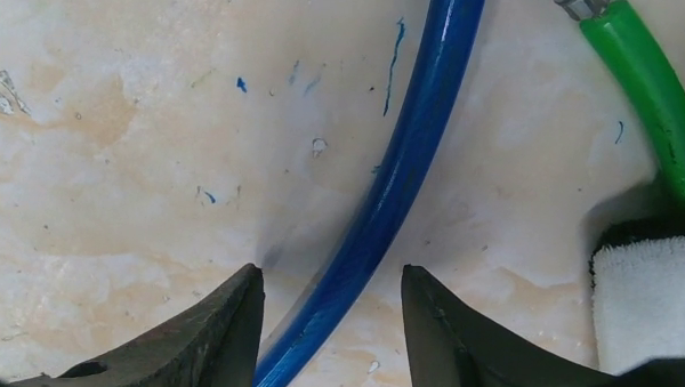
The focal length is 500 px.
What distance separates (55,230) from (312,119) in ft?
0.274

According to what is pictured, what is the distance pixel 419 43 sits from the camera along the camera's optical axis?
124 mm

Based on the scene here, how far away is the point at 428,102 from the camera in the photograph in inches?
4.93

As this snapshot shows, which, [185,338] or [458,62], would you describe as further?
[458,62]

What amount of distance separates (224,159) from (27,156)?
0.175 ft

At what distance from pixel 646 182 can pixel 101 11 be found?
15.4 cm

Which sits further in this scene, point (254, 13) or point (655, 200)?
point (655, 200)

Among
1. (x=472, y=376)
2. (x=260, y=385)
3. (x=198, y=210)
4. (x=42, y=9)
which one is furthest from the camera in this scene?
(x=260, y=385)

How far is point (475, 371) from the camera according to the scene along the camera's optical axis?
0.233 feet

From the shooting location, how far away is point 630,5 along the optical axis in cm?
11.5

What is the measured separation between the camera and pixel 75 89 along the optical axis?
0.417 ft

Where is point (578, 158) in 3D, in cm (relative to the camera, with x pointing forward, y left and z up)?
(13.9, -6.7, 1.0)

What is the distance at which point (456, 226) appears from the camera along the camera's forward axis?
148mm

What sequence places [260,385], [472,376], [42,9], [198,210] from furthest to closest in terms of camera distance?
[260,385] → [198,210] → [42,9] → [472,376]

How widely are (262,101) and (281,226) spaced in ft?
0.125

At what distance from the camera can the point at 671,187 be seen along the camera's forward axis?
136 mm

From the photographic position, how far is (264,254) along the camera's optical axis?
151mm

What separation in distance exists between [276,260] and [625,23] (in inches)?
4.41

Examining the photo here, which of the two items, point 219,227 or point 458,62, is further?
point 219,227

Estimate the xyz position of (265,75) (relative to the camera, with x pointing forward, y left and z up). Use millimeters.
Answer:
(127, 20, 30)

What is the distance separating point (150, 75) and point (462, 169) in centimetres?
8.7

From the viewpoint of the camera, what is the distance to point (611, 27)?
11.6 cm

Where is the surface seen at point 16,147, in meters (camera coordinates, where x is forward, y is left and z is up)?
(0.134, 0.088, 0.012)
